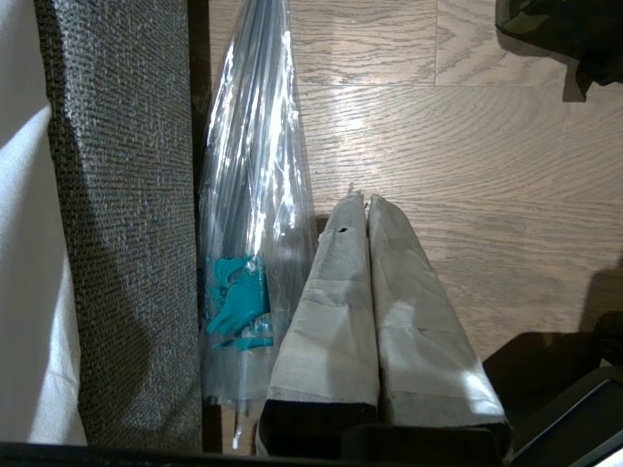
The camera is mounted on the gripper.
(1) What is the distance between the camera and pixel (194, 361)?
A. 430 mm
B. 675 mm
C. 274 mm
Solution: A.
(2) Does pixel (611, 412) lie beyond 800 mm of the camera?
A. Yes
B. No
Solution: B.
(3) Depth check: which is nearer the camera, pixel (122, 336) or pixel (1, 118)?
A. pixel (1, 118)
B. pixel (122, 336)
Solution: A.
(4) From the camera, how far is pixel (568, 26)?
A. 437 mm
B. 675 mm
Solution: A.
